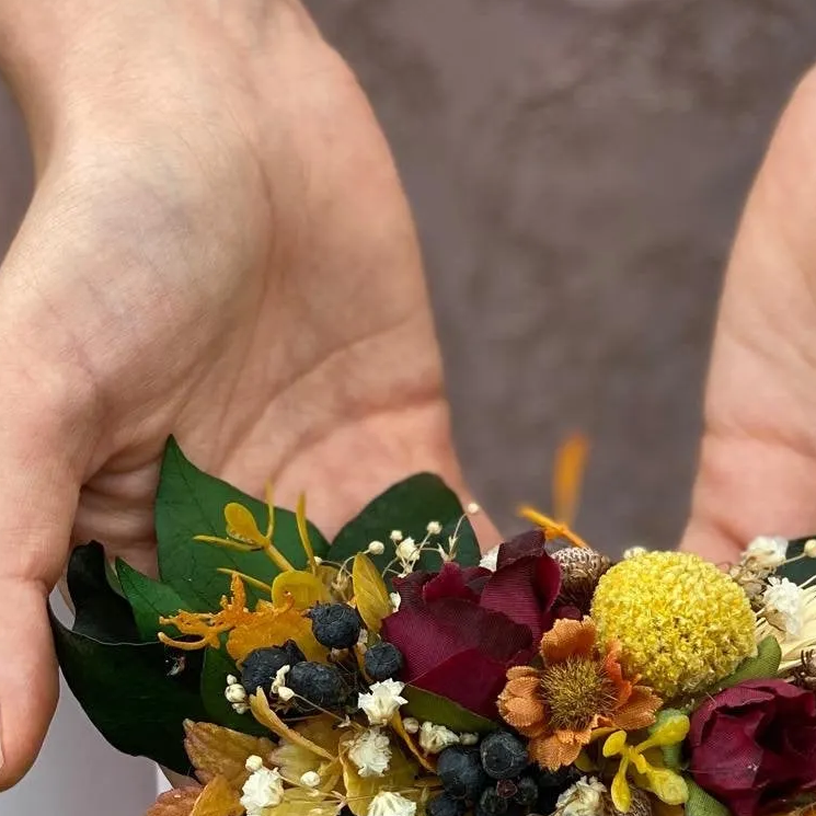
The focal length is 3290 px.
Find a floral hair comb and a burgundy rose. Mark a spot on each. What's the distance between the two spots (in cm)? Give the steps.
Floral hair comb: pixel (576, 736), depth ≈ 46.5 cm
Burgundy rose: pixel (475, 622), depth ≈ 46.7 cm
Offset in the image plane ≈ 2.2 cm
Depth offset = 46.7 - 46.5 = 0.2 cm
Distance = √(offset in the image plane² + depth offset²) = √(2.2² + 0.2²) = 2.2 cm
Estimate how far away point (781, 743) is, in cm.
46.6
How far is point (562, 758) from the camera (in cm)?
46.3
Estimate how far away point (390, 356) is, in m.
0.530
